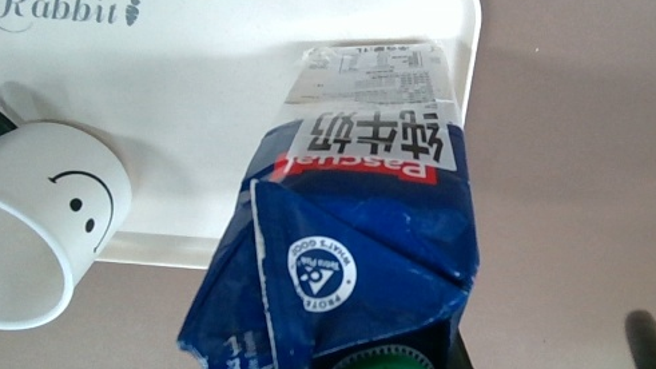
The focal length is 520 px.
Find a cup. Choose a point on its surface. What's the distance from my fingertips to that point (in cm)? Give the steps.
Where the fingertips would meet: pixel (359, 346), depth: about 16.4 cm
Cup: pixel (47, 193), depth: about 27.2 cm
Ahead = object depth - fingertip depth = 27.2 - 16.4 = 10.8 cm
Right of the fingertips: about -17.3 cm
Down from the fingertips: about -4.1 cm
Distance = sqrt(ahead^2 + right^2 + down^2) = sqrt(10.8^2 + (-17.3)^2 + (-4.1)^2) = 20.8 cm
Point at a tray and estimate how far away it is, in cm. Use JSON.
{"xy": [156, 42], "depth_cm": 30.0}
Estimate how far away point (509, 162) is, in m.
0.340
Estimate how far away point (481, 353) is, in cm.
42.9
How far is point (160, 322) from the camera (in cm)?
41.3
